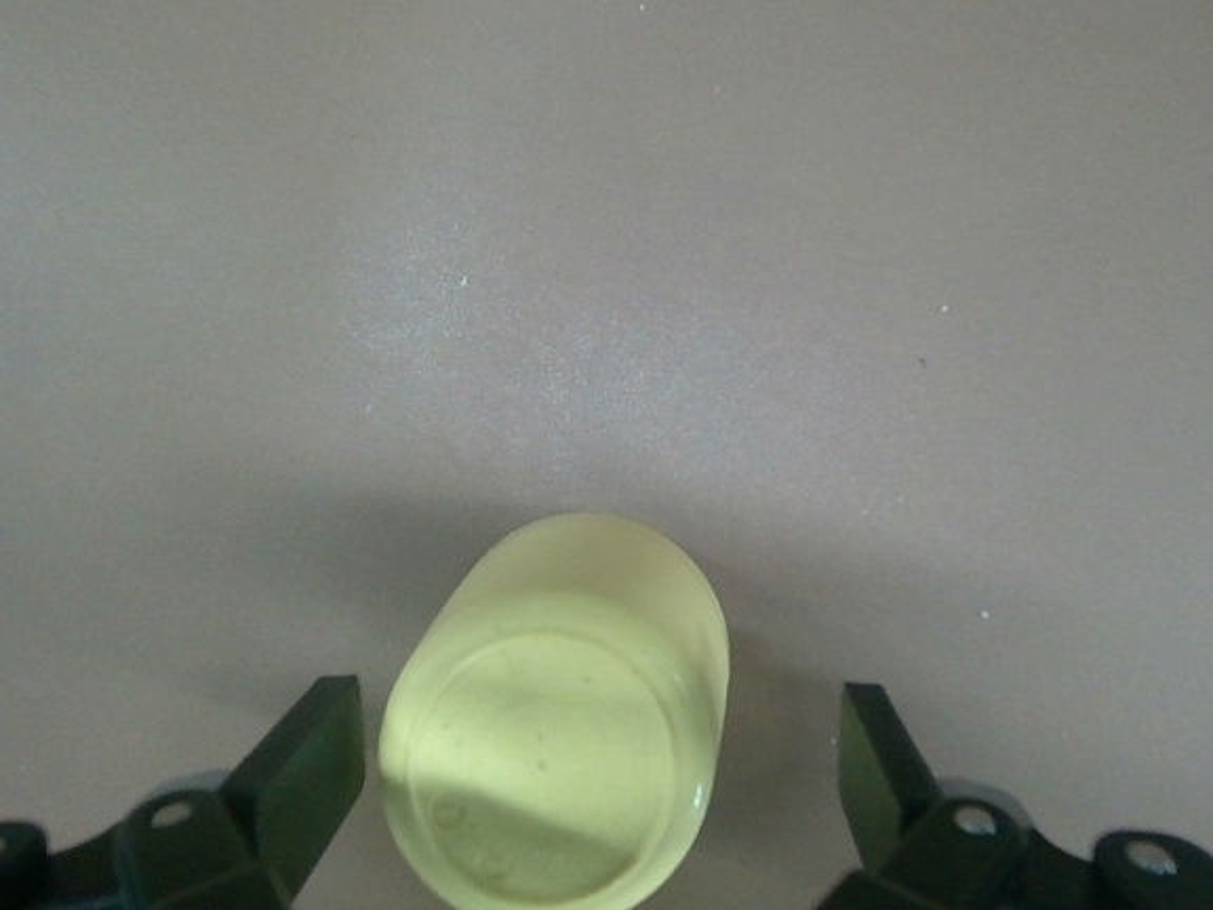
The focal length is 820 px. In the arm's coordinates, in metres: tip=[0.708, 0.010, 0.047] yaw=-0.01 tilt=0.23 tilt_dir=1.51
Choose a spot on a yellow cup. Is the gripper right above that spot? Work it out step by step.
Yellow cup: pixel (563, 734)
Where the gripper would land: (608, 704)
Gap right in the image ≈ -0.006 m
Gap up in the image ≈ 0.003 m
Image right, in the arm's axes = (cos(yaw), sin(yaw)) = (cos(-0.01), sin(-0.01)) = (1.000, -0.010)
Image up, in the arm's axes = (-sin(yaw), cos(yaw)) = (0.010, 1.000)
Move = gap right × image right + gap up × image up = -0.006 × (1.000, -0.010) + 0.003 × (0.010, 1.000) = (-0.006, 0.003) m
New position = tip + move = (0.708, 0.010) + (-0.006, 0.003) = (0.702, 0.013) m
Distance to move = √((-0.006)² + 0.003²) = 0.007 m
Lined up (within 0.02 m)? 0.007 < 0.02, so yes
